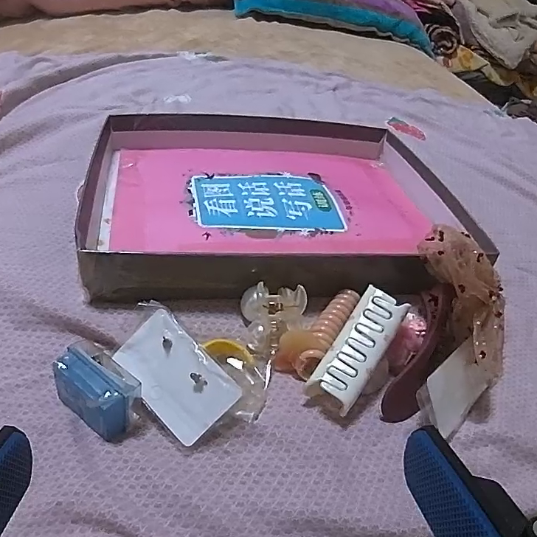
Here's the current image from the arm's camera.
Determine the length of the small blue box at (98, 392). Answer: 1.9 inches.
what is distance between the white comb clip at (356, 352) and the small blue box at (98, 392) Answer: 5.3 inches.
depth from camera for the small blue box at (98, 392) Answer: 8.3 inches.
